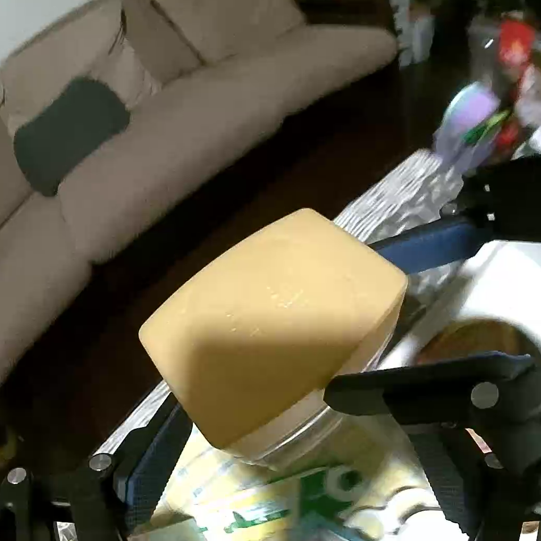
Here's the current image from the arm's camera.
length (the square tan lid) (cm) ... 9
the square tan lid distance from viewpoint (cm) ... 11
